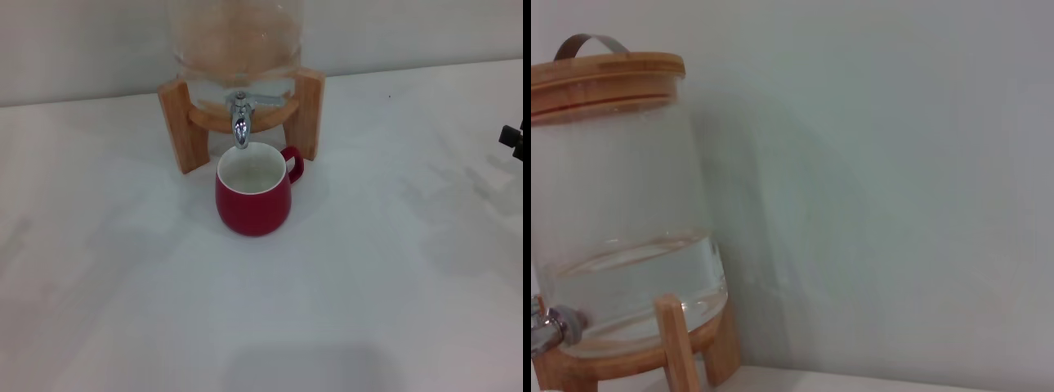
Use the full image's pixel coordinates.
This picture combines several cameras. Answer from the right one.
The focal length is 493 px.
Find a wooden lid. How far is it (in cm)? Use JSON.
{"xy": [605, 82], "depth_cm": 35.5}
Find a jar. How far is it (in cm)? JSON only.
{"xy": [621, 221], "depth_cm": 37.5}
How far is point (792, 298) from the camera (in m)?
0.52
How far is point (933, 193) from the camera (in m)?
0.42
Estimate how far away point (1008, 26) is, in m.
0.37
